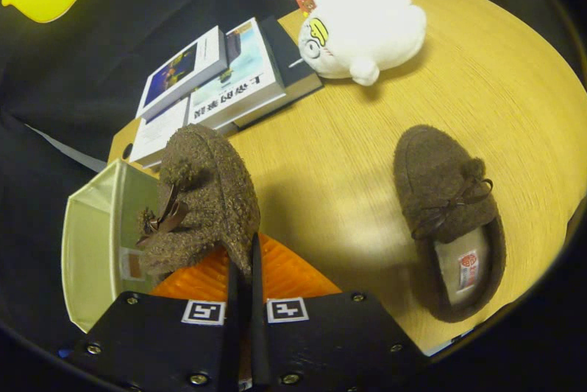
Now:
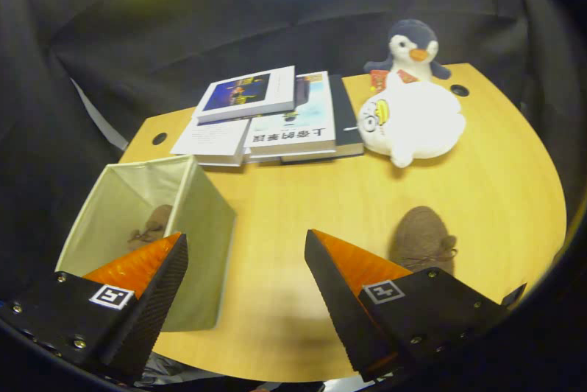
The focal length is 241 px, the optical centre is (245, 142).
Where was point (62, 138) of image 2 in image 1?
[48, 184]
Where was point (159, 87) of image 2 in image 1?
[110, 100]
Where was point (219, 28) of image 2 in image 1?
[134, 22]
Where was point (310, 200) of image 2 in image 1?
[282, 159]
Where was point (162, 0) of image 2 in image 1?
[70, 20]
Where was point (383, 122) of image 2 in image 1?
[325, 41]
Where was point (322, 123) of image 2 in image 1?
[259, 69]
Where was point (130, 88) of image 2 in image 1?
[85, 114]
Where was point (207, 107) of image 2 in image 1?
[146, 102]
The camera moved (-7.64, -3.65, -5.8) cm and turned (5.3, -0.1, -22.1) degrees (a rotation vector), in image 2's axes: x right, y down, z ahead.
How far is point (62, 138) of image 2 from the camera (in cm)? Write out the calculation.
Match in image 1: (48, 184)
Lens distortion: too large to triangulate
Estimated depth: about 76.8 cm
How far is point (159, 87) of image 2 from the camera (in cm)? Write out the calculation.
Match in image 1: (110, 100)
Lens distortion: too large to triangulate
Estimated depth: about 84.4 cm
